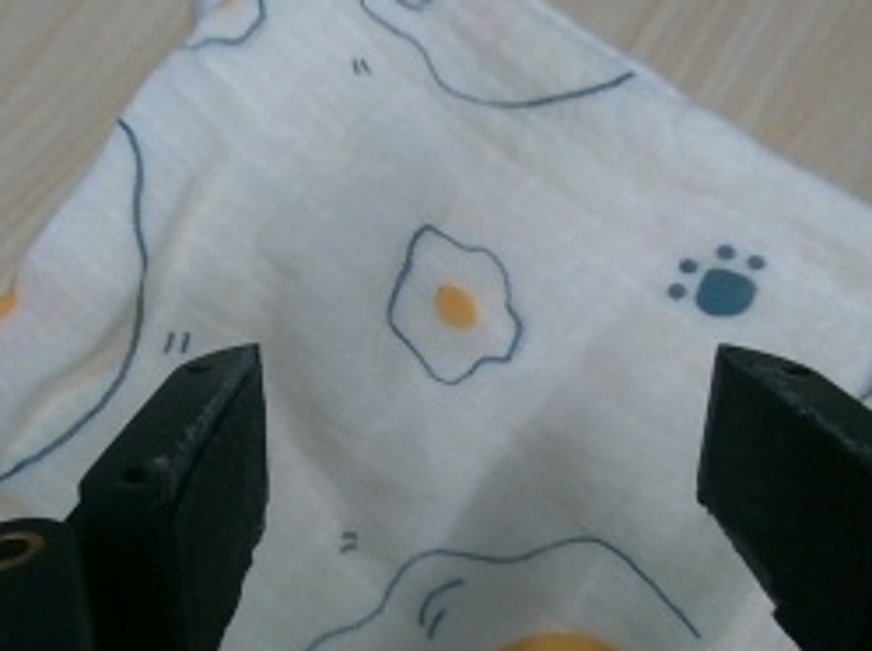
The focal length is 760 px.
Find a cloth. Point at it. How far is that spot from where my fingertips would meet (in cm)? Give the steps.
Where the fingertips would meet: pixel (489, 393), depth ≈ 11.2 cm
Cloth: pixel (407, 190), depth ≈ 15.6 cm
Forward = object depth - fingertip depth = 15.6 - 11.2 = 4.4 cm
Right of the fingertips ≈ -1.2 cm
Down from the fingertips ≈ -3.9 cm
Total distance = √(forward² + right² + down²) = √(4.4² + (-1.2)² + (-3.9)²) = 6.0 cm
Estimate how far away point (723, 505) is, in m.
0.096
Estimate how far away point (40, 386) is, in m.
0.150
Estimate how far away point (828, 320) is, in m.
0.142
